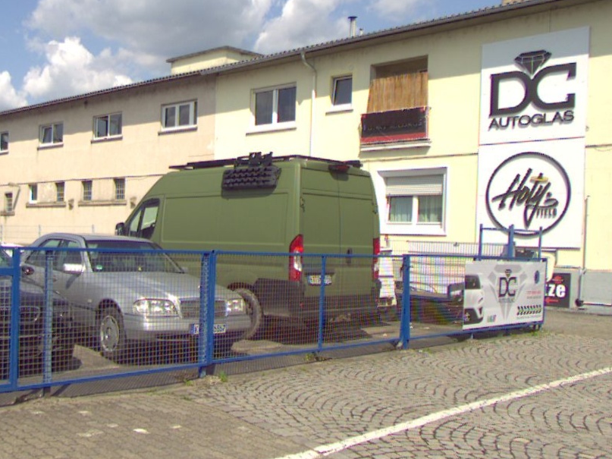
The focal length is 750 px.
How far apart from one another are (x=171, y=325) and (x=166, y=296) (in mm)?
330

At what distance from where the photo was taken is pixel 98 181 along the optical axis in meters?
30.7

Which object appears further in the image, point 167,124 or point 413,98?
point 167,124

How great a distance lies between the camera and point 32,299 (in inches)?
238

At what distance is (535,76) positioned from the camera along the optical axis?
66.9 feet

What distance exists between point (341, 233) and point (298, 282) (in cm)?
245

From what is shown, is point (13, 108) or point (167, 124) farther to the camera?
point (13, 108)

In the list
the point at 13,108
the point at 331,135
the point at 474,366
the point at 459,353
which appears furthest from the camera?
the point at 13,108

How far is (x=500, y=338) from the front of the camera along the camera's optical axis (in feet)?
41.6

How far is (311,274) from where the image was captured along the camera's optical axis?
890 cm

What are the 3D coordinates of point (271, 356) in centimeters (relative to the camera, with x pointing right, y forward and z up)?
(-43, 914, -147)

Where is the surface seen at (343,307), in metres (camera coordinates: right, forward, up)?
(0.42, 9.56, -0.92)

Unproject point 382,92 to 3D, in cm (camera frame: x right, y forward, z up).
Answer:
(203, 2266, 374)

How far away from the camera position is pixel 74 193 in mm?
31625

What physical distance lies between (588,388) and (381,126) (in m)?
14.7

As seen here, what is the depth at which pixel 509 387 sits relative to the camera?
8295 millimetres

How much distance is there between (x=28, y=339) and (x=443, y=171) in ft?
56.6

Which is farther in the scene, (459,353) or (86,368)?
(459,353)

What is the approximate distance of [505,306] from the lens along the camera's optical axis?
43.1 ft

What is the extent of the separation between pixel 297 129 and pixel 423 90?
4.36m

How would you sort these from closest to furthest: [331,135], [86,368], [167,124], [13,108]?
1. [86,368]
2. [331,135]
3. [167,124]
4. [13,108]

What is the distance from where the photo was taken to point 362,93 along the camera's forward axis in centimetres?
2332

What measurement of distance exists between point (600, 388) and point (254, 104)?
61.3ft
